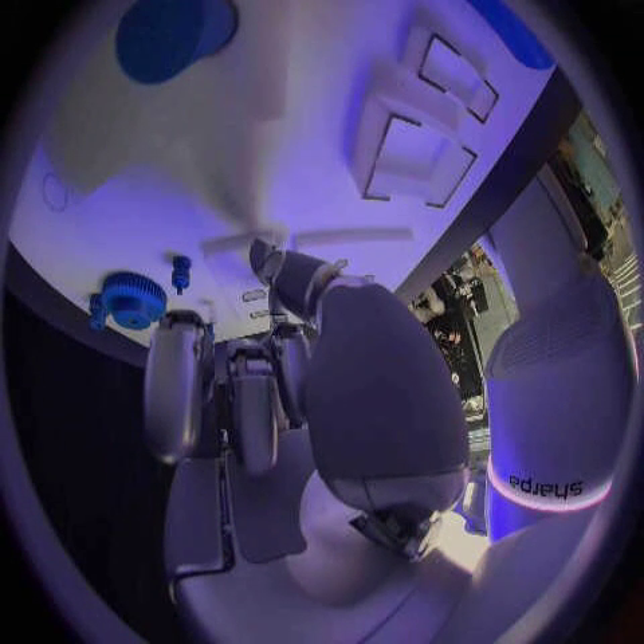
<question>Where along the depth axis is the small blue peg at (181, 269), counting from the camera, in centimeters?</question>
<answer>Approx. 10.5 centimeters</answer>
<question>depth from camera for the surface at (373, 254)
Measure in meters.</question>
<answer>Approx. 0.160 meters</answer>
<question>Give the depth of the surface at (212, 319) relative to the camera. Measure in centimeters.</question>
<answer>Approx. 19.4 centimeters</answer>
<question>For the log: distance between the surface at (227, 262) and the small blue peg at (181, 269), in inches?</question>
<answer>Approx. 1.4 inches</answer>
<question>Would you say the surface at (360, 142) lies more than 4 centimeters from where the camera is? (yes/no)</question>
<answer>Yes</answer>
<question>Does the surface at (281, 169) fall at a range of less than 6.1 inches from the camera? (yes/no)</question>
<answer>Yes</answer>
